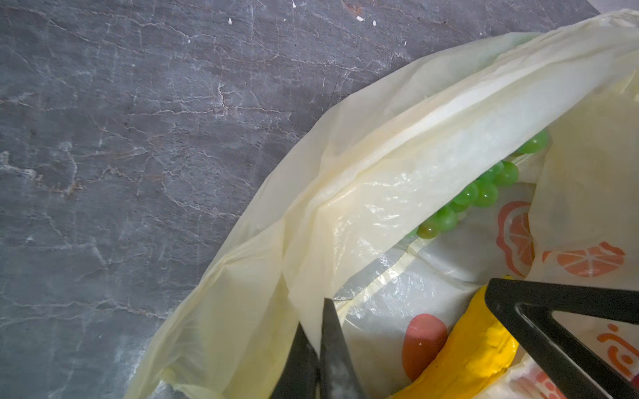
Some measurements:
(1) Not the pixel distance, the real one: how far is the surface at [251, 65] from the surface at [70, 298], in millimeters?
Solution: My estimate is 162mm.
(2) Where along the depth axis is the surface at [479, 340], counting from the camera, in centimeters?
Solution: I'd say 14.6cm.
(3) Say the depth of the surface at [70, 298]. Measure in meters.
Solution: Looks like 0.112m.
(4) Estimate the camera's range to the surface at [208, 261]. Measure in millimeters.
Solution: Estimated at 132mm.
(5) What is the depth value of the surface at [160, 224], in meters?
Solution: About 0.129m from the camera.
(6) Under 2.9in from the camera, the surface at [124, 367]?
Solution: no
